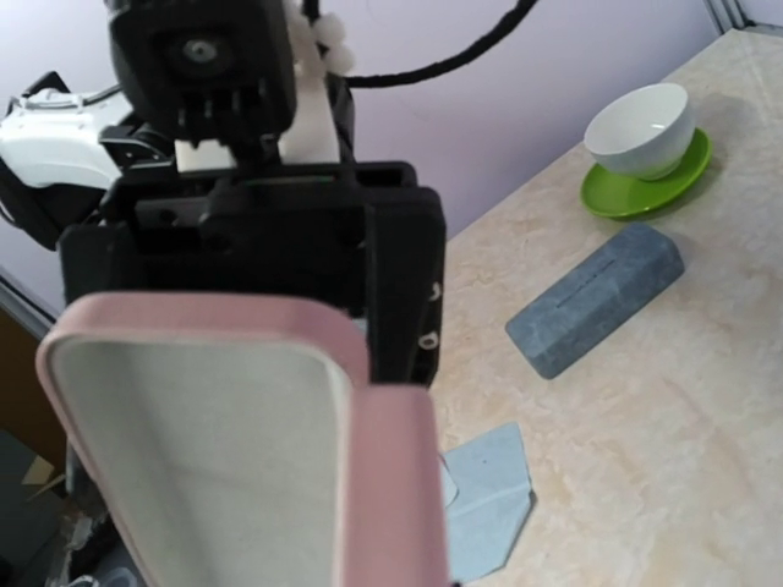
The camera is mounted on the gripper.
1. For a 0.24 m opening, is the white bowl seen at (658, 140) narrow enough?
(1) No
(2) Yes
2
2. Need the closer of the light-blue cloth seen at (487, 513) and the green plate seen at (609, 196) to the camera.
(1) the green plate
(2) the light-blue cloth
2
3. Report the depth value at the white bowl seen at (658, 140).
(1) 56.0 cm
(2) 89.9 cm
1
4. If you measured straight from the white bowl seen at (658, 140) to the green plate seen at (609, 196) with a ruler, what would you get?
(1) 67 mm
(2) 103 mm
2
